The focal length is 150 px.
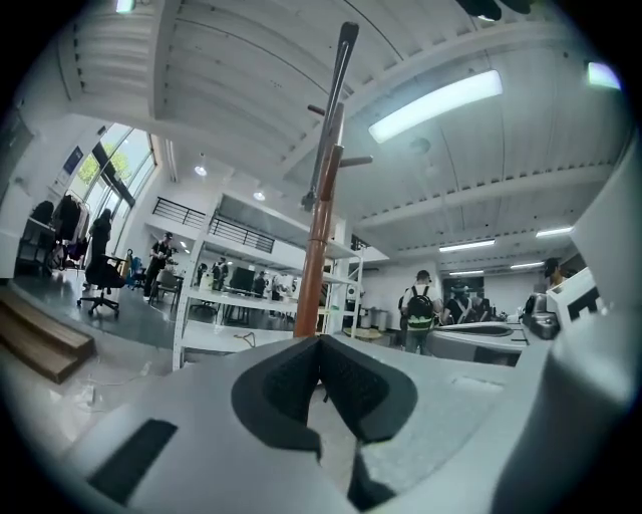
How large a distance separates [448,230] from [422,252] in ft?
3.308

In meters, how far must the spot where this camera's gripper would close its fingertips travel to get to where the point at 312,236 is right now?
0.161

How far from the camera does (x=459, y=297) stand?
1700 mm

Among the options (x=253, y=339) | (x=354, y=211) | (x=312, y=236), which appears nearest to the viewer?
(x=312, y=236)

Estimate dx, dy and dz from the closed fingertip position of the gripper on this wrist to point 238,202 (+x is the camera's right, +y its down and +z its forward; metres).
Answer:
(-0.743, -0.550, 1.089)

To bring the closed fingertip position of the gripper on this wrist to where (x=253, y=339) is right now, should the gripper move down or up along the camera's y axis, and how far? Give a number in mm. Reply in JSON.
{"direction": "down", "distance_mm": 721}

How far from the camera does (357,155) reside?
5.520 ft

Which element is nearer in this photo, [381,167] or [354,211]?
[381,167]

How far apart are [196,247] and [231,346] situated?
822 mm

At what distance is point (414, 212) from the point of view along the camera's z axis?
2305 mm

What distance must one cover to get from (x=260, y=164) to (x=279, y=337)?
2303 mm

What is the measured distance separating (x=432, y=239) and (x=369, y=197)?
2.046m

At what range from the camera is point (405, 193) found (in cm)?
214.8

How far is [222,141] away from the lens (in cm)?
148.4

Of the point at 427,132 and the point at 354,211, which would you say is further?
the point at 354,211

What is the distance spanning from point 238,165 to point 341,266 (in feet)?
7.198

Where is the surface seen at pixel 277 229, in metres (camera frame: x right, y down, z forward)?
(-0.514, -0.338, 1.710)

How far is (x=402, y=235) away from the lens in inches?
127.74

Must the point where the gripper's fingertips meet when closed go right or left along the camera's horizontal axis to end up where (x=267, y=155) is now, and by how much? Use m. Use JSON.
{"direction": "left", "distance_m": 0.783}

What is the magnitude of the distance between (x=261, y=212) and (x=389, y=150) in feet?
5.371

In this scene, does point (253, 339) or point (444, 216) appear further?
point (444, 216)

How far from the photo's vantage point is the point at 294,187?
87.25 inches

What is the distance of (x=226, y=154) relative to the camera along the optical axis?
157.3 centimetres

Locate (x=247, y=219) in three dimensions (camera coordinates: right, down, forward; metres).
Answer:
(-0.815, -0.430, 1.543)

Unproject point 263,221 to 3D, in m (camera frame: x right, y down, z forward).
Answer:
(-0.622, -0.397, 1.540)

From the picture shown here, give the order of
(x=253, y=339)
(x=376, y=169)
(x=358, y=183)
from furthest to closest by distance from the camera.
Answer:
(x=358, y=183)
(x=376, y=169)
(x=253, y=339)

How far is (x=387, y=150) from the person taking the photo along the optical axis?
1510 mm
